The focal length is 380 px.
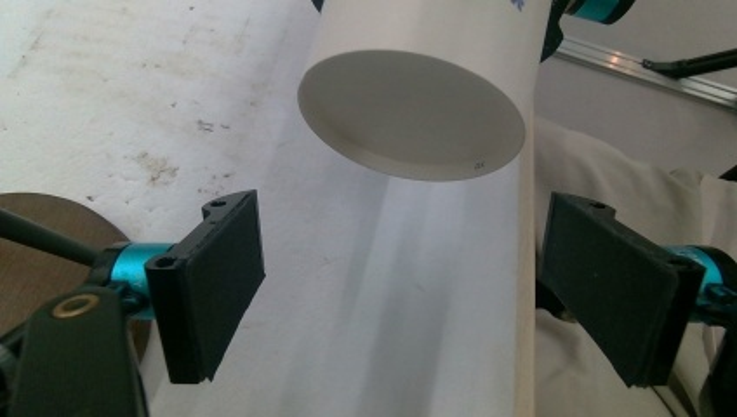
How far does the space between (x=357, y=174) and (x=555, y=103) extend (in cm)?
114.9

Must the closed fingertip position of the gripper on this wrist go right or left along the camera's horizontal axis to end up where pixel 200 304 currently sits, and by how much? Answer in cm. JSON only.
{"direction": "left", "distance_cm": 4.2}

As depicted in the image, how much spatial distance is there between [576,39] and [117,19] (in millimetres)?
1450

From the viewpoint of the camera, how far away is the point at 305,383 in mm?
147

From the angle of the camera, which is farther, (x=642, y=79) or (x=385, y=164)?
(x=642, y=79)

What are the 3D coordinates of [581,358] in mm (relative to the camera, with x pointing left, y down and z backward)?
(-168, 119, -296)

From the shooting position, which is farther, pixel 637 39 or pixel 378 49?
pixel 637 39

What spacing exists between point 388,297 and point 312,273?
1.38 inches

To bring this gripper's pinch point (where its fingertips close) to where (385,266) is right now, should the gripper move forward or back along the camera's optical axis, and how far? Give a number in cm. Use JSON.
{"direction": "forward", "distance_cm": 5.7}

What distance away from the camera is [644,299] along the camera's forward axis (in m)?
0.069

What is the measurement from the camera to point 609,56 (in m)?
1.268

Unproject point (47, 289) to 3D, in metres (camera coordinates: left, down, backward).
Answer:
(0.119, 0.030, -0.139)

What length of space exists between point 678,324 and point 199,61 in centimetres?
22.3

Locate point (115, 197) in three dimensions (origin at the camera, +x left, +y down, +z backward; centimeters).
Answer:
(11.3, -0.5, -16.7)

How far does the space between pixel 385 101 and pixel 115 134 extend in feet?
0.523

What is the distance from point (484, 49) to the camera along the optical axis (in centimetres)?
6.7

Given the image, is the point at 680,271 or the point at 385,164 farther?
the point at 385,164

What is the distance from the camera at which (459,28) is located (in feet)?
0.217

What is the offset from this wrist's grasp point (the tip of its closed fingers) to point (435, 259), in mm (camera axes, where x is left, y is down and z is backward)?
(-21, 16, -62)

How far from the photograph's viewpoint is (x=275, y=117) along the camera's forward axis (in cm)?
19.5

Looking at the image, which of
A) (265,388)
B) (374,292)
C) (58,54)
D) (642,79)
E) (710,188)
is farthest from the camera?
(642,79)

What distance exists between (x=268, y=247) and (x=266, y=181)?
3.3 centimetres

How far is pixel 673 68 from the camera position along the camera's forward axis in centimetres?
122.2

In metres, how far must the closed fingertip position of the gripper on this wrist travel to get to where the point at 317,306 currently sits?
0.065

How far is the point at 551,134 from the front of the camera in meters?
0.386

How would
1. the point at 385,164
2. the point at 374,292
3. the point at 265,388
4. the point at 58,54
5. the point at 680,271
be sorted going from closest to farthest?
the point at 680,271
the point at 385,164
the point at 265,388
the point at 374,292
the point at 58,54

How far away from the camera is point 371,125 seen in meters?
0.091
